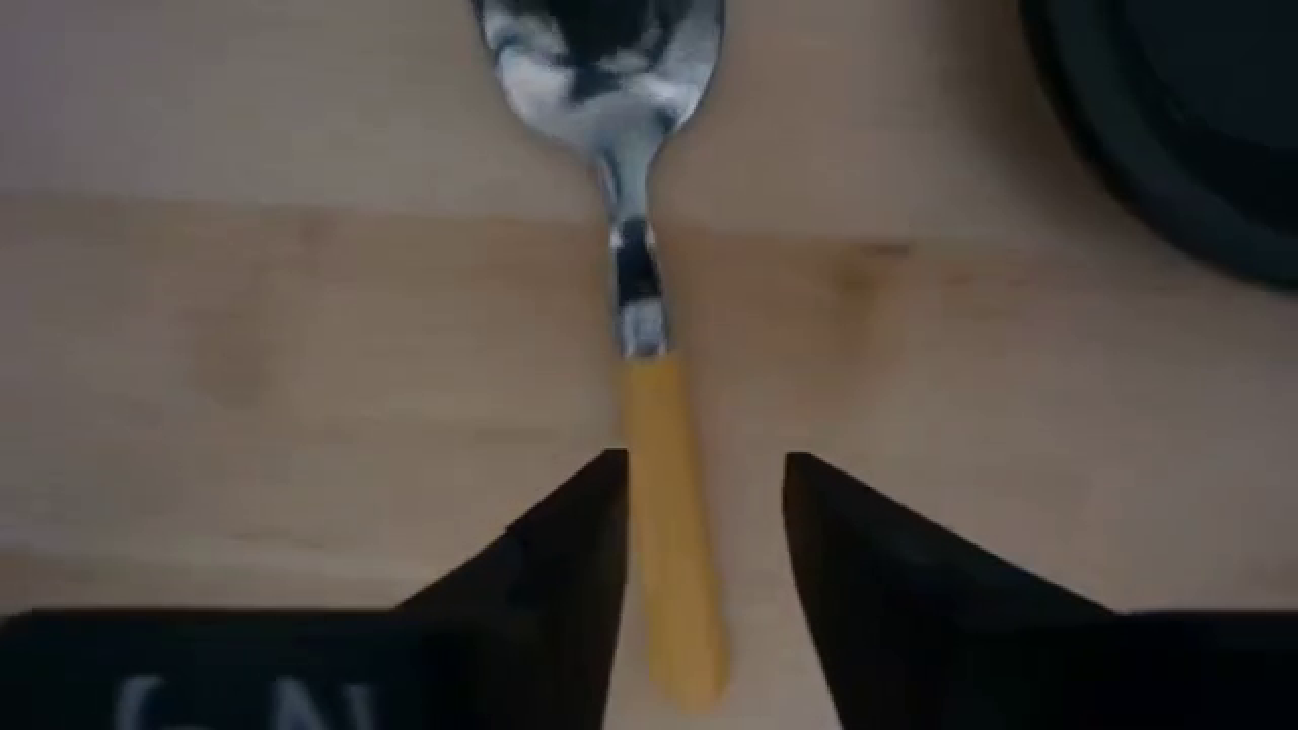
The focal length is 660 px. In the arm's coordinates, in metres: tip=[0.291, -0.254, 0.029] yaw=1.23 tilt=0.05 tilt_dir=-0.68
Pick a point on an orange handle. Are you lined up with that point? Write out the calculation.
Orange handle: at (670, 548)
Where the gripper would land: (704, 392)
Gap right in the picture ≈ -0.007 m
Gap up in the picture ≈ -0.038 m
Picture right, in the arm's axes = (cos(yaw), sin(yaw)) = (cos(1.23), sin(1.23)) = (0.334, 0.942)
Picture up, in the arm's axes = (-sin(yaw), cos(yaw)) = (-0.942, 0.334)
Move = gap right · picture right + gap up · picture up = -0.007 · (0.334, 0.942) + (-0.038) · (-0.942, 0.334) = (0.033, -0.019) m
New position = tip + move = (0.291, -0.254) + (0.033, -0.019) = (0.324, -0.273) m
Length of the move = √(0.033² + (-0.019)²) = 0.038 m
Lined up (within 0.02 m)? 0.038 ≥ 0.02, so no
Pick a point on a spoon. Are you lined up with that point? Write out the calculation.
Spoon: at (654, 305)
Where the gripper would land: (704, 392)
Gap right in the picture ≈ -0.010 m
Gap up in the picture ≈ 0.020 m
Picture right, in the arm's axes = (cos(yaw), sin(yaw)) = (cos(1.23), sin(1.23)) = (0.334, 0.942)
Picture up, in the arm's axes = (-sin(yaw), cos(yaw)) = (-0.942, 0.334)
Move = gap right · picture right + gap up · picture up = -0.010 · (0.334, 0.942) + 0.020 · (-0.942, 0.334) = (-0.022, -0.003) m
New position = tip + move = (0.291, -0.254) + (-0.022, -0.003) = (0.269, -0.257) m
Length of the move = √((-0.022)² + (-0.003)²) = 0.022 m
Lined up (within 0.02 m)? 0.022 ≥ 0.02, so no
